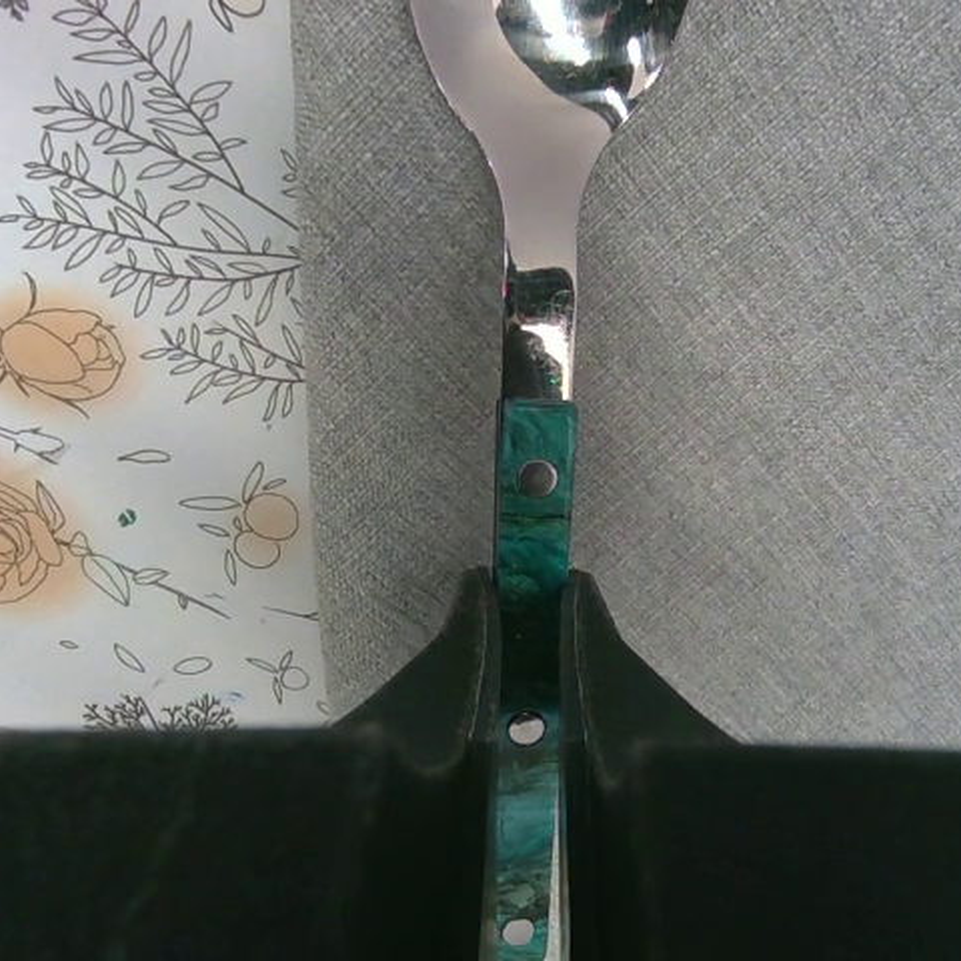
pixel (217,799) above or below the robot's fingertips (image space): below
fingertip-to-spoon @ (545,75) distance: 87 mm
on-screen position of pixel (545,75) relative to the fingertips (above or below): above
